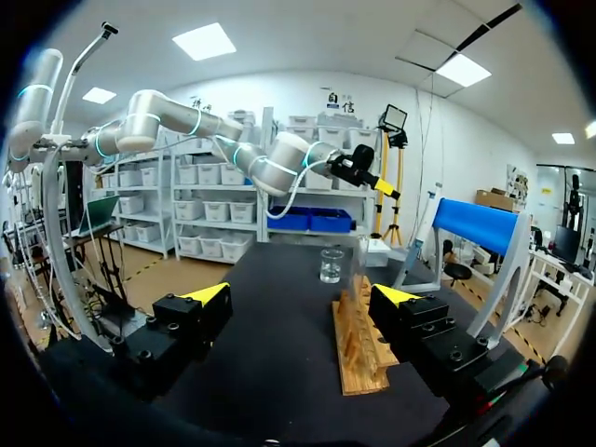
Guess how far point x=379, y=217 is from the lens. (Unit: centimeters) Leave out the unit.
183.9
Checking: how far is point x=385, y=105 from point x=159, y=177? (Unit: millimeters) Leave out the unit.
3084
